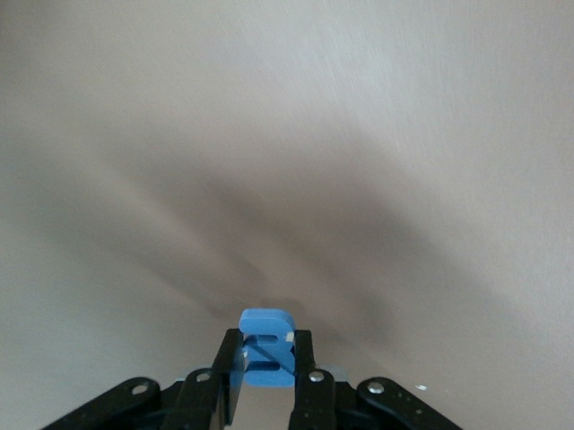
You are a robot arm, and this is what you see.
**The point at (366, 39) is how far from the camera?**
The range from the camera to the point at (366, 39) is 14.9cm.

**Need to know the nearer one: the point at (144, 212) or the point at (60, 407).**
Measured from the camera, the closer of the point at (144, 212) and the point at (60, 407) is the point at (144, 212).

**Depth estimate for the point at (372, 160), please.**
Measured from the camera, the point at (372, 160) is 16.2cm away.

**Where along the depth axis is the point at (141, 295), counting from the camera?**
The point at (141, 295) sits 19.3cm from the camera.

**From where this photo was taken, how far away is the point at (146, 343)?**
Along the camera's viewing axis, the point at (146, 343) is 20.2cm out.

